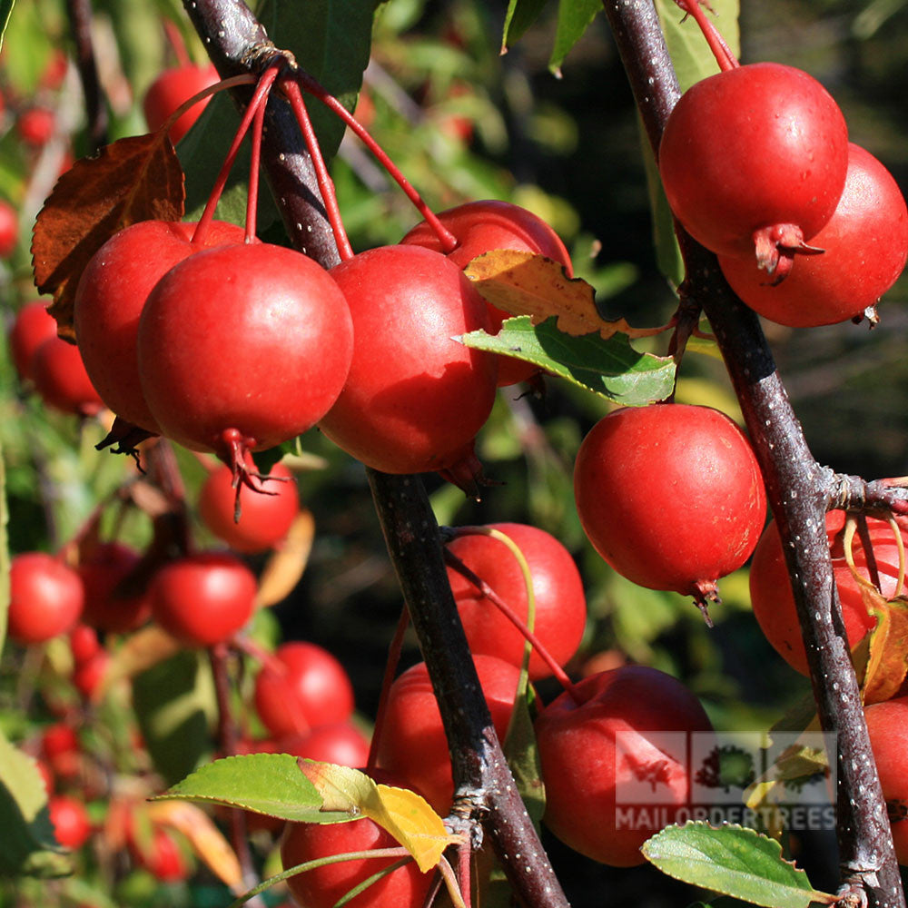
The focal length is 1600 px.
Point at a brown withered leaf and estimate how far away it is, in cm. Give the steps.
Location: (101, 212)
Endpoints: (35, 284), (166, 133)
Apparent span = √((166 − 35)² + (284 − 133)²) = 200 px
True span ≈ 2.8 cm
Distance = focal length × true span ÷ apparent span = 1600 × 2.8 ÷ 200 = 22.4 cm
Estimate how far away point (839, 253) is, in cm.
20.4
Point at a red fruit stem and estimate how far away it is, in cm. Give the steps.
Location: (319, 167)
Endpoints: (288, 76), (350, 258)
Apparent span = √((350 − 288)² + (258 − 76)²) = 192 px
True span ≈ 2.5 cm
Distance = focal length × true span ÷ apparent span = 1600 × 2.5 ÷ 192 = 20.8 cm
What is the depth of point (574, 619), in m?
0.27
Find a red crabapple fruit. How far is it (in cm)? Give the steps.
Location: (410, 363)
Endpoints: (407, 247), (414, 472)
Apparent span = √((414 − 407)² + (472 − 247)²) = 225 px
True span ≈ 2.8 cm
Distance = focal length × true span ÷ apparent span = 1600 × 2.8 ÷ 225 = 19.9 cm
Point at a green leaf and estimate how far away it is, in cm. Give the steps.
Location: (584, 360)
Endpoints: (464, 335), (671, 384)
Apparent span = √((671 − 464)² + (384 − 335)²) = 213 px
True span ≈ 2.7 cm
Distance = focal length × true span ÷ apparent span = 1600 × 2.7 ÷ 213 = 20.3 cm
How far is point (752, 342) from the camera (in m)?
0.21
